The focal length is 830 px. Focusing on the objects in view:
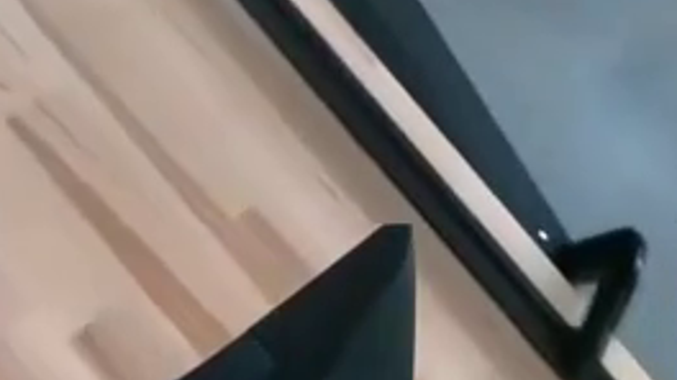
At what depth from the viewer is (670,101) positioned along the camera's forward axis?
151.2 cm

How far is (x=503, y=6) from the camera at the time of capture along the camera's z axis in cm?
148.8

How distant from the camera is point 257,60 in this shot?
49.9cm

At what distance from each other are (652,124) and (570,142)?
0.179m

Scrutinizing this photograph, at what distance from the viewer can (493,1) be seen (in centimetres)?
148.8

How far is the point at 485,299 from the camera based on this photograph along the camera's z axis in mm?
494

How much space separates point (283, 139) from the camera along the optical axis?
492mm

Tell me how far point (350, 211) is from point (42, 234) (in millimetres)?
163

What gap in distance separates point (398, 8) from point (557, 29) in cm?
69.6

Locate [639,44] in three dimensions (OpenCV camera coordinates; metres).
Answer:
(0.582, -0.278, 1.522)

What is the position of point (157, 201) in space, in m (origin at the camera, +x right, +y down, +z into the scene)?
(-0.096, 0.005, 0.475)

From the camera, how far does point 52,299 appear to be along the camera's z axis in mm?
458

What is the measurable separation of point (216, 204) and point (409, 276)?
15.49 inches

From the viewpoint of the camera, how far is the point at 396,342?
0.089 meters

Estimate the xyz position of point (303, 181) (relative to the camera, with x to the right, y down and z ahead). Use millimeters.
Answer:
(-18, -6, 490)

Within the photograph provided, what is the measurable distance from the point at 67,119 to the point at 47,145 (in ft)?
0.056

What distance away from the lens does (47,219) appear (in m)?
0.465

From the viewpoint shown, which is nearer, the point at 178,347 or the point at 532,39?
the point at 178,347

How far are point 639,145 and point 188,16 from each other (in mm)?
1180
